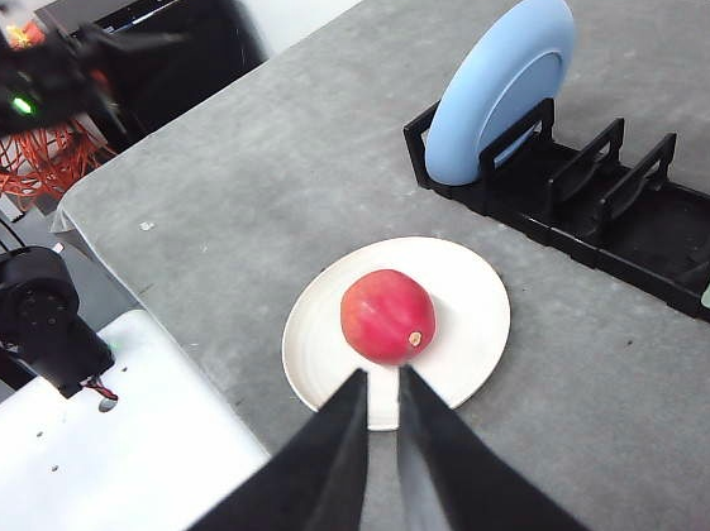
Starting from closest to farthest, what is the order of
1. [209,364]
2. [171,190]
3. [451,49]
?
[209,364] → [171,190] → [451,49]

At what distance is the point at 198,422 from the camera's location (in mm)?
517

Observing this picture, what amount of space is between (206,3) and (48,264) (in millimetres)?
1413

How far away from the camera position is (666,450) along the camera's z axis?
0.38 meters

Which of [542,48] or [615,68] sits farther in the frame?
[615,68]

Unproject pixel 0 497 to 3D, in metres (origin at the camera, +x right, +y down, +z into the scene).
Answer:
(-0.312, 0.205, 0.525)

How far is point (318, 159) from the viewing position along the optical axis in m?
0.74

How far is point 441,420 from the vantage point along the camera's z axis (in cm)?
9.9

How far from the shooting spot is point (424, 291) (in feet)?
1.55

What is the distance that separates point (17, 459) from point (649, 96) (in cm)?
75.1

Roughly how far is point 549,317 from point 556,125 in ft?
0.90

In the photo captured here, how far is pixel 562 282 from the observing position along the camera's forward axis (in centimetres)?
50.1

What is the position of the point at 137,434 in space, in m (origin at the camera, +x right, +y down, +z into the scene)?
(-0.193, 0.150, 0.527)

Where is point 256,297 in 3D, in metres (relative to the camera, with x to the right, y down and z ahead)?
(-0.102, 0.033, 0.600)

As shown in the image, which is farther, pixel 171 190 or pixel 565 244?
pixel 171 190

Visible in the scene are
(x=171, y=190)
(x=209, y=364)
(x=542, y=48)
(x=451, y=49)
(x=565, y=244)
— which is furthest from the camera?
(x=451, y=49)

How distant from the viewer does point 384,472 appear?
0.43 m

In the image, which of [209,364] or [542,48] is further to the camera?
[209,364]

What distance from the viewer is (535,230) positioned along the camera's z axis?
53.4 cm

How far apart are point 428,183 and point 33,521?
1.591ft

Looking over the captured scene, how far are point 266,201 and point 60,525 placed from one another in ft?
1.28

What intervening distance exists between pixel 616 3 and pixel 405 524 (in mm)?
761

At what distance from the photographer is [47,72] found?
0.41 meters
